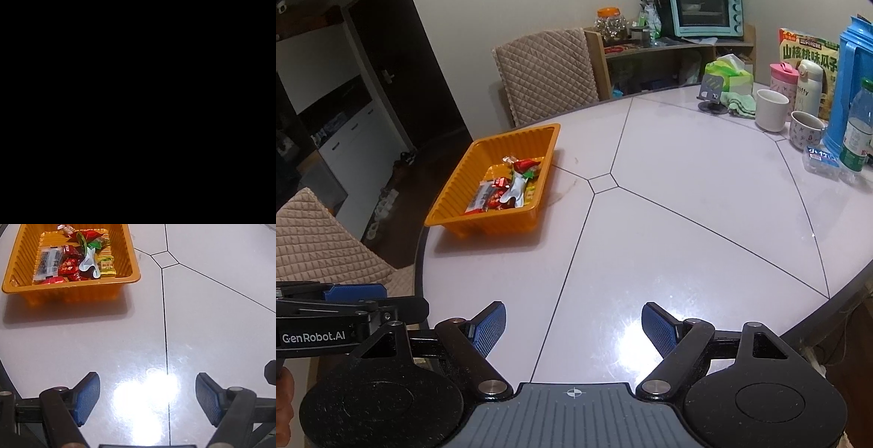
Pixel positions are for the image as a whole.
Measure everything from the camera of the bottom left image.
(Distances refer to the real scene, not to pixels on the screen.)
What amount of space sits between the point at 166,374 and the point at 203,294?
0.185m

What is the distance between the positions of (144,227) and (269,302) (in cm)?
34.1

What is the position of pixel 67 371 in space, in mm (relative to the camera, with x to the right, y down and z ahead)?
(-103, 52, 352)

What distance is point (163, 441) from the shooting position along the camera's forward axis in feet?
1.026

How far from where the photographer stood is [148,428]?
0.320m

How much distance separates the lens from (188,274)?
489 millimetres

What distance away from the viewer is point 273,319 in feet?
1.469

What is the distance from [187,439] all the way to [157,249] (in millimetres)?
389

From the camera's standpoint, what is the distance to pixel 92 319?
1.335ft

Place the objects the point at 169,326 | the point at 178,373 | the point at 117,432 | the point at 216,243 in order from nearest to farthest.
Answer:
the point at 117,432
the point at 178,373
the point at 169,326
the point at 216,243

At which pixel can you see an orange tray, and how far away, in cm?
[20, 265], 38.8 cm

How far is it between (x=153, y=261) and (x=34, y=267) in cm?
24.2

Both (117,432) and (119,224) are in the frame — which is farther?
(119,224)

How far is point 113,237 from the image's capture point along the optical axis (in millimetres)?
494

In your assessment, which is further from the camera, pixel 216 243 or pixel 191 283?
pixel 216 243

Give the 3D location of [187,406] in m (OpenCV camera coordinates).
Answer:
(0.069, 0.100, 0.341)

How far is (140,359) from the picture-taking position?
0.376 m

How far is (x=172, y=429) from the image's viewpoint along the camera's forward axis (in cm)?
32.2
